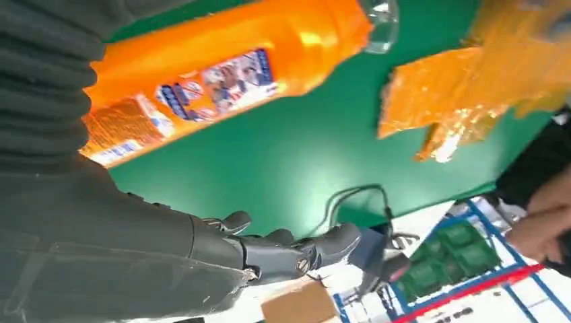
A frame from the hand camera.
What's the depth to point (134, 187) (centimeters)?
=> 35.7
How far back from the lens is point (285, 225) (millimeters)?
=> 567
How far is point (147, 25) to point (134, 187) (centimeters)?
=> 20.5
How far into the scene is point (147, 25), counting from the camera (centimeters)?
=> 22.5
